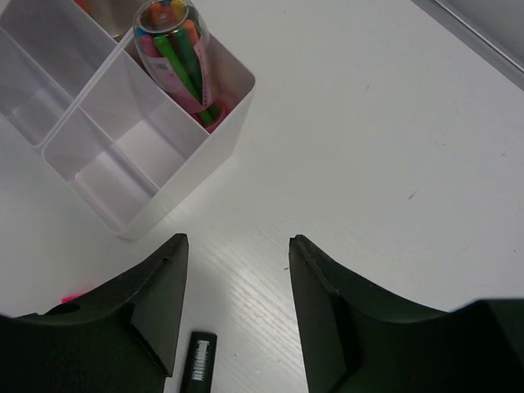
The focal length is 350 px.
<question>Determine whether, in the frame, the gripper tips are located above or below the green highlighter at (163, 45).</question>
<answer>In the frame, the gripper tips are below the green highlighter at (163, 45).</answer>
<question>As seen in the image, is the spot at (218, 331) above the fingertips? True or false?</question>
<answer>False.</answer>
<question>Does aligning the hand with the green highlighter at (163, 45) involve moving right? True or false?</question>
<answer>False</answer>
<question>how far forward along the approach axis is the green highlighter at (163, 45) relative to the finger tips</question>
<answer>Depth-wise, along the approach, the green highlighter at (163, 45) lies in front of the fingers by 13.1 cm.</answer>
